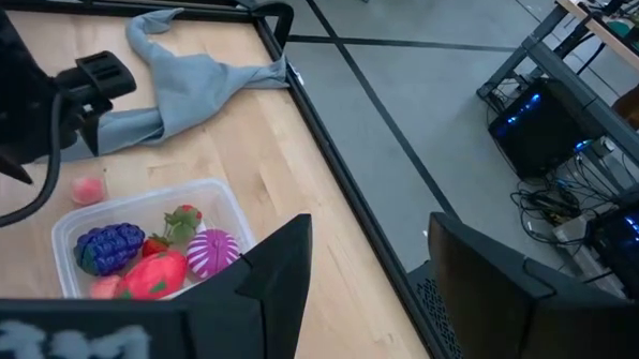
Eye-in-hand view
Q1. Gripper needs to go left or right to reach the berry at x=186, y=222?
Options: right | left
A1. left

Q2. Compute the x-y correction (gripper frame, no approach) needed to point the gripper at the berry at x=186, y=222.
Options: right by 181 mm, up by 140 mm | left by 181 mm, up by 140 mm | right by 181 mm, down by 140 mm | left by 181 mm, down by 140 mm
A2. left by 181 mm, down by 140 mm

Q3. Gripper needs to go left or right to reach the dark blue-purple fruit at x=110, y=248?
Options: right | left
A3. left

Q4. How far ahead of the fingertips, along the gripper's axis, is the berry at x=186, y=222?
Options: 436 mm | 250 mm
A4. 250 mm

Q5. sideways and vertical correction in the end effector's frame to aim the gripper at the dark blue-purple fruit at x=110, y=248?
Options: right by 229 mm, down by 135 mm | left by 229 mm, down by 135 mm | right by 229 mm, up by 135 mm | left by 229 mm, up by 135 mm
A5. left by 229 mm, down by 135 mm

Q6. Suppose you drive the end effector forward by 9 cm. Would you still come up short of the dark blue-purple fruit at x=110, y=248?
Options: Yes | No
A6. Yes

